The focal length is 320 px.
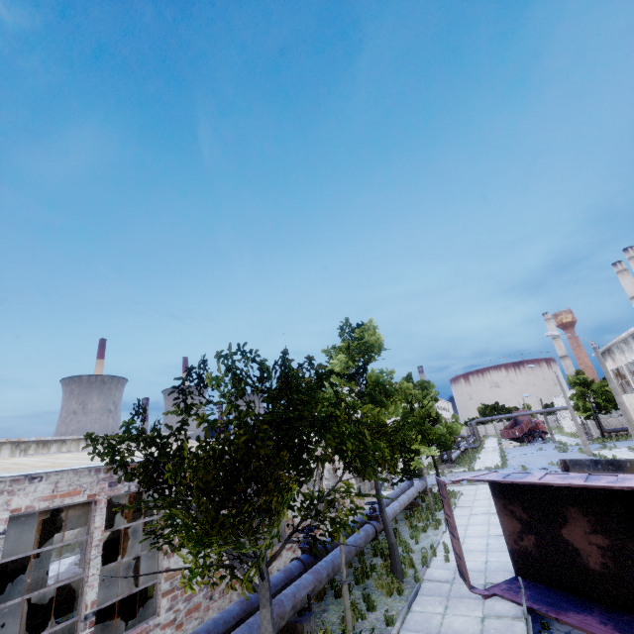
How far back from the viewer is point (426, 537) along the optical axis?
50.3 feet

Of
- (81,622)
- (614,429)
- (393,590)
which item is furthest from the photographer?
(614,429)

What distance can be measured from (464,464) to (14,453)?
144ft

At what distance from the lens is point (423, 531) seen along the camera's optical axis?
16.0 m

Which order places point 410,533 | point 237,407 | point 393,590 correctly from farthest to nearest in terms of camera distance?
1. point 410,533
2. point 393,590
3. point 237,407

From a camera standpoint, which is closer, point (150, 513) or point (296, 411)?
point (296, 411)

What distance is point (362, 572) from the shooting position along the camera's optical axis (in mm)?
11961

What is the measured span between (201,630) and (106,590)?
1072cm

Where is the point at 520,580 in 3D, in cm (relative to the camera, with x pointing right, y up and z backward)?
(629, -812, -979)

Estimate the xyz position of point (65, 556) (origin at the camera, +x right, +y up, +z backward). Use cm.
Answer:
(-1690, -1610, -2133)

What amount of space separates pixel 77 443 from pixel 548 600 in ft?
107

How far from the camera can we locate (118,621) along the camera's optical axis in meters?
10.3

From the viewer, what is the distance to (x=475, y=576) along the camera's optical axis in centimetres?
1077

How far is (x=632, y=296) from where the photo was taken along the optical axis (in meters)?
66.4

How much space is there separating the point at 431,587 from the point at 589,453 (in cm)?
3396

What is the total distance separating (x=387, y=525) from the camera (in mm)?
11641

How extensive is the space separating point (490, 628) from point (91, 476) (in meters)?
10.7

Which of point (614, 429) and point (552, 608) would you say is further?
point (614, 429)

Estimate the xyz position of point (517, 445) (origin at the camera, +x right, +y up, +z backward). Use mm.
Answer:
(35101, -22448, -55469)

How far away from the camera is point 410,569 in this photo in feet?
39.5

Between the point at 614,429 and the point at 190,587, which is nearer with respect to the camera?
the point at 190,587

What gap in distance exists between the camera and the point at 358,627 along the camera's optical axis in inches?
345

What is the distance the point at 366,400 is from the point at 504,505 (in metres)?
5.59
